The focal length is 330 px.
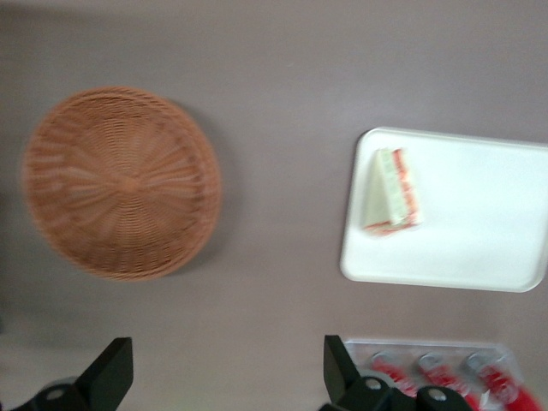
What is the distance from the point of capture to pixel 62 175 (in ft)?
1.721

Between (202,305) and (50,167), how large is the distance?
13.09 inches

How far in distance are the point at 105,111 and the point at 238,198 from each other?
24.3 cm

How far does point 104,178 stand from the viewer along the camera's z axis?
0.537 meters

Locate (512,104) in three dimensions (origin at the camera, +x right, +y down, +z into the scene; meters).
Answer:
(0.402, -0.179, 0.561)

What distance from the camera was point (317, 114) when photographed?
1.799ft

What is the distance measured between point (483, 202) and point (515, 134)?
126mm

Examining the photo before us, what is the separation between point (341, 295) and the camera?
60.9 centimetres

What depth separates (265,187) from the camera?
1.855 ft

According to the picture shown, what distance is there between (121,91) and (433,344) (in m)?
0.696

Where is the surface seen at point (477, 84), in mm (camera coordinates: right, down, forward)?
(337, -210, 552)

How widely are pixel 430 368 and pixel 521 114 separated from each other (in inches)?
18.93

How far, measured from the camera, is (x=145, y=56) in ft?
1.700

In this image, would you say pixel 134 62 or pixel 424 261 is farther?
pixel 424 261

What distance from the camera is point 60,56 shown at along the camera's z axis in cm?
51.3

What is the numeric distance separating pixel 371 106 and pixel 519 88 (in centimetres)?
25.4

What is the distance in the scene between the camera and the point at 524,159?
1.900ft

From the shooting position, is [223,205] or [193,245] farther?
[223,205]

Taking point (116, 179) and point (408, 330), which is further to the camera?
point (408, 330)

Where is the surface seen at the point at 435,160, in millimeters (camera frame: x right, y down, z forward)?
(275, -85, 571)

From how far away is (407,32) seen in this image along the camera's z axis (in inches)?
20.96
